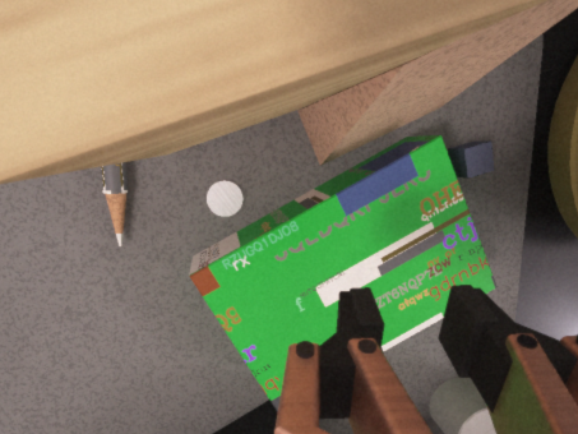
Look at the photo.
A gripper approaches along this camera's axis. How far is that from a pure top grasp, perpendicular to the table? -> 14°
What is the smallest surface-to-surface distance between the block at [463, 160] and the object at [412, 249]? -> 18 millimeters
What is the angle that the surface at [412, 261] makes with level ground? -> 0°
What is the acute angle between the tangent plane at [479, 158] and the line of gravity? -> 90°
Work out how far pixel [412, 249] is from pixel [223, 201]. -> 111 millimeters
